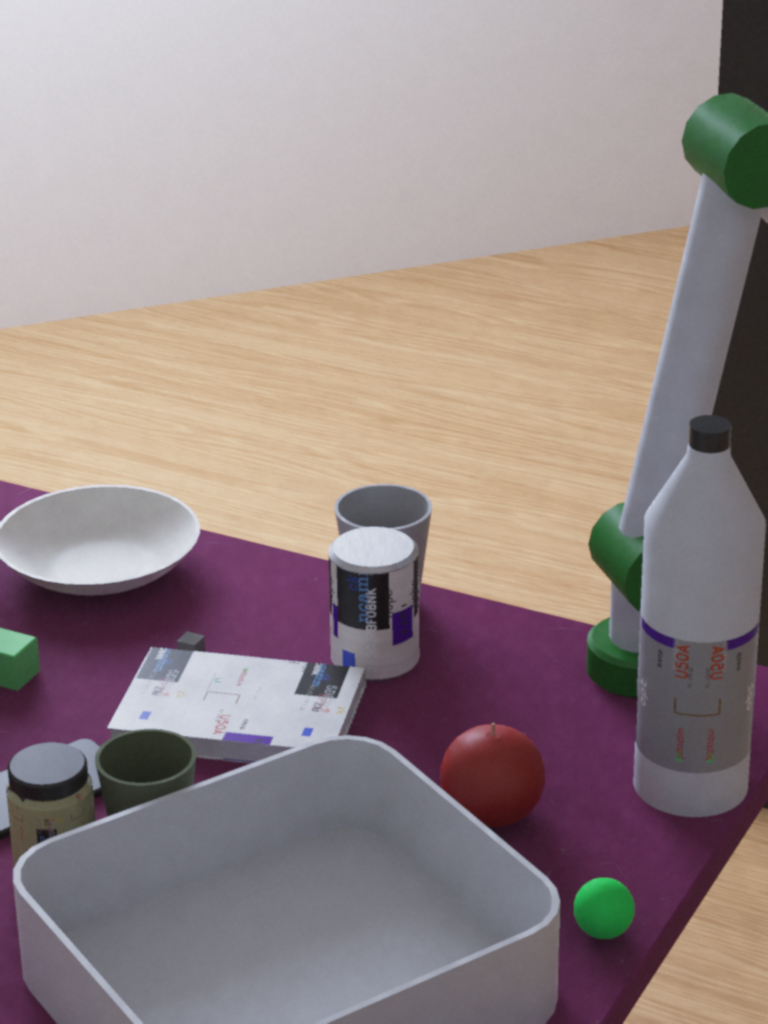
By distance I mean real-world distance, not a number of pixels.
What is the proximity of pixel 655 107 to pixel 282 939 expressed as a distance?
11.999ft

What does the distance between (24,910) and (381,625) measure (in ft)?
1.516

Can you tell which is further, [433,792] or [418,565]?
[418,565]

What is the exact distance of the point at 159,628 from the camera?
2.154m

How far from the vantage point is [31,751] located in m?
1.810

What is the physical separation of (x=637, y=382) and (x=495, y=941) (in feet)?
9.771

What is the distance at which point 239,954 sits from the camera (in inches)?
69.18

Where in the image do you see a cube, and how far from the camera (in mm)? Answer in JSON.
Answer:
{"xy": [191, 642], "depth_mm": 2101}

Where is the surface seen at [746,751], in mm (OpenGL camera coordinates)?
(275, -182, -1898)

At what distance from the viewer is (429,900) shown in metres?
1.809

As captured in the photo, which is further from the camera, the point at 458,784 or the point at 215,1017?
the point at 458,784

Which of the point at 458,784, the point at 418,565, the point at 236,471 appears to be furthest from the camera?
the point at 236,471

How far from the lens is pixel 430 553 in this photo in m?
4.107

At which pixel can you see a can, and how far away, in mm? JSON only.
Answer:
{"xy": [374, 602], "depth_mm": 2034}

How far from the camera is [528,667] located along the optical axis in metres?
2.091

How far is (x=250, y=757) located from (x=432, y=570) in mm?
2097

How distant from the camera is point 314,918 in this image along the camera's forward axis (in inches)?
70.55

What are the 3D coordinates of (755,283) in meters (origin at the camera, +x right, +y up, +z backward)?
(0.462, 0.284, -3.115)

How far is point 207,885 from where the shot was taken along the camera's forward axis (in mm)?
1828
